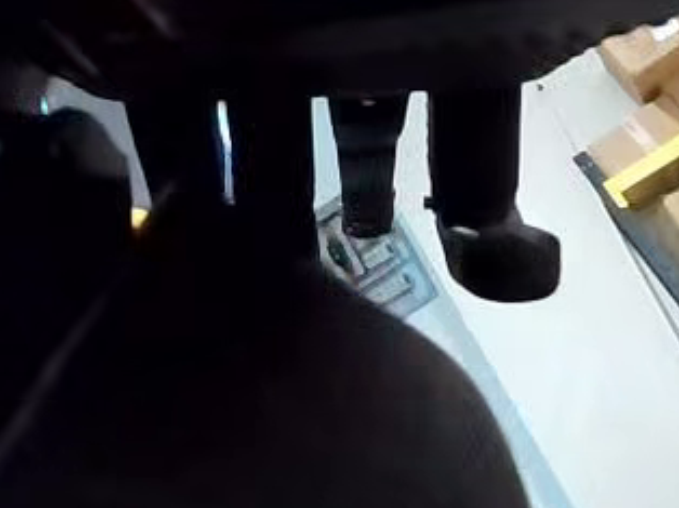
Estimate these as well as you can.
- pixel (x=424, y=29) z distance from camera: 2.4 in
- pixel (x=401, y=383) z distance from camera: 2.5 in
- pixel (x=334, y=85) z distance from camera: 2.8 in
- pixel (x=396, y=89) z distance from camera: 3.0 in
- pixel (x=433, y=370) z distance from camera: 2.7 in
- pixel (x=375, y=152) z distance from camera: 4.8 in
